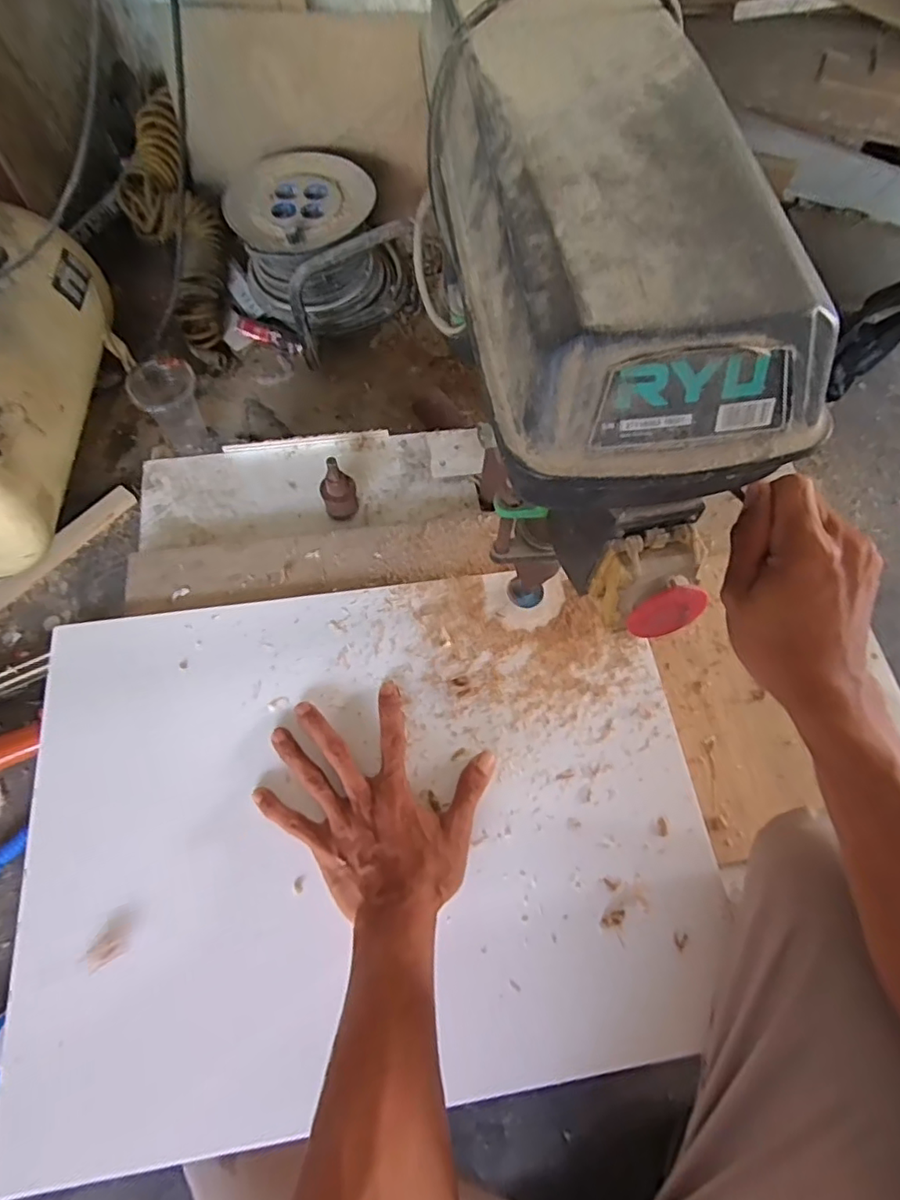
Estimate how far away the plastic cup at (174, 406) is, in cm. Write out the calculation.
Edge pixels: (155, 357), (181, 455)
Real span ~ 14.7 cm
Span in the image = sqrt((181 - 155)**2 + (455 - 357)**2) = 101 px
Focal length ~ 600 px
Distance = focal length * real span / span in the image = 600 * 14.7 / 101 = 87.3 cm
